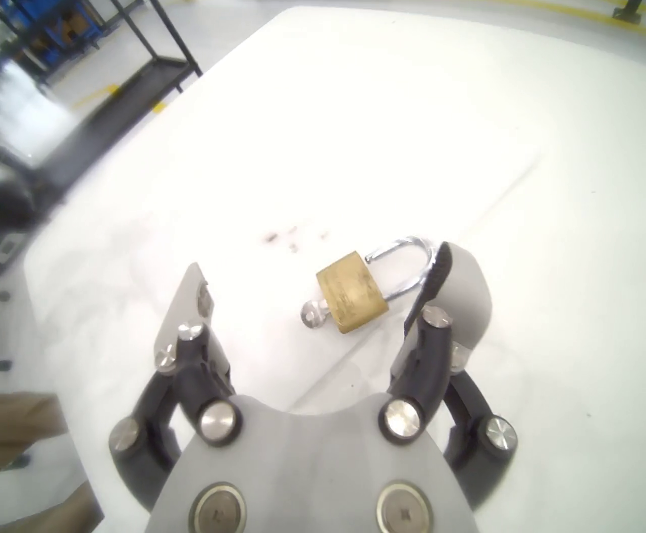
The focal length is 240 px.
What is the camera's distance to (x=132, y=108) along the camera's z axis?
86.7 cm

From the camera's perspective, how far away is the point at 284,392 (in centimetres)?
15.5

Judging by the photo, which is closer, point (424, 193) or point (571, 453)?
point (571, 453)

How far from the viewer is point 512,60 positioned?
220 millimetres

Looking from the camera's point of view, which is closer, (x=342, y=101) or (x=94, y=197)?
(x=342, y=101)

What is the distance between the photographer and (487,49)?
0.23m

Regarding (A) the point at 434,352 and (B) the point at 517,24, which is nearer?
(A) the point at 434,352

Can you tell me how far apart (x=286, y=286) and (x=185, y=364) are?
0.11 metres

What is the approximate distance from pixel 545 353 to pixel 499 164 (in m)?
0.14

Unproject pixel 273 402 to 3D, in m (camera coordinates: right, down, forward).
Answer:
(-0.030, 0.094, 0.154)

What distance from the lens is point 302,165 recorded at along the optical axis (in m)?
0.23

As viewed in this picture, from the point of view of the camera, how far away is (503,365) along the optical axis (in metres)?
0.13

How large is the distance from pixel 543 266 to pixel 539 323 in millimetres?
37

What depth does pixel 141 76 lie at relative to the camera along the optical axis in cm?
97.3

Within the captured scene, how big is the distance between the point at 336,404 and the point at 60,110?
3.88 m

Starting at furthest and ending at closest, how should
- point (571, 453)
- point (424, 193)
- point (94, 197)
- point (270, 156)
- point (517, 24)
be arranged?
point (517, 24), point (94, 197), point (270, 156), point (424, 193), point (571, 453)

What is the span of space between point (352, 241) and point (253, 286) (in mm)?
85

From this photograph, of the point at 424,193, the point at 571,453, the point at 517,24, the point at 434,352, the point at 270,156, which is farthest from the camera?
the point at 517,24

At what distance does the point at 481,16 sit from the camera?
3.861ft

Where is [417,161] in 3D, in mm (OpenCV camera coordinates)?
(81, -79, 200)

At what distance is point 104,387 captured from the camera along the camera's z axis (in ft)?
0.63

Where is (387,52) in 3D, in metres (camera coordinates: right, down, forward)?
(0.080, -0.239, 0.273)

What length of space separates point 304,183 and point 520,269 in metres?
0.18
